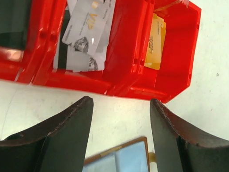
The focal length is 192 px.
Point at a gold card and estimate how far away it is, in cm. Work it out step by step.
Location: (155, 42)
Edges: (152, 62), (158, 19)
Size in the image = √((158 − 152)² + (62 − 19)²) = 43 px
True size ≈ 8.3 cm
Depth = focal length × true size ÷ size in the image = 192 × 8.3 ÷ 43 = 37.1 cm
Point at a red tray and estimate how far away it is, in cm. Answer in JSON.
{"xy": [73, 81], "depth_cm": 24.8}
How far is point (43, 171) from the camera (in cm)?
6.5
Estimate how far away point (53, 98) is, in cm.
28.0
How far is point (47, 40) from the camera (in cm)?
20.0
